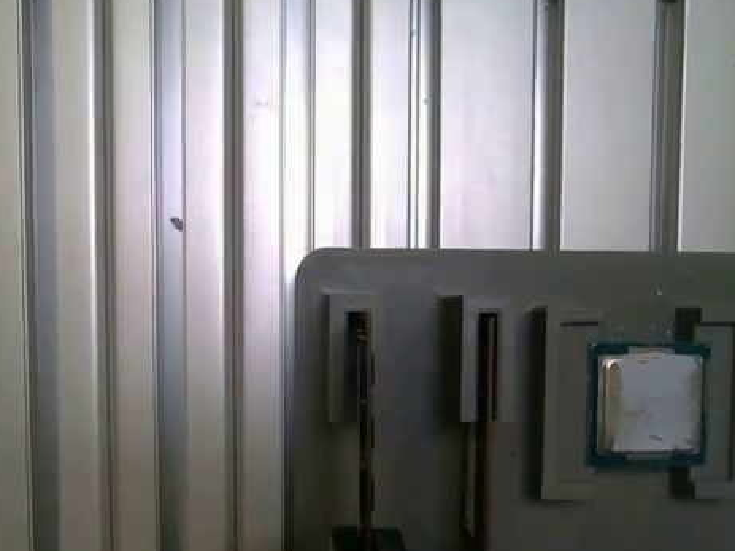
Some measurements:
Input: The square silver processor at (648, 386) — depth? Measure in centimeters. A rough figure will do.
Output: 18 cm
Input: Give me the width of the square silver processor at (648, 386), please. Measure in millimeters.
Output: 32 mm
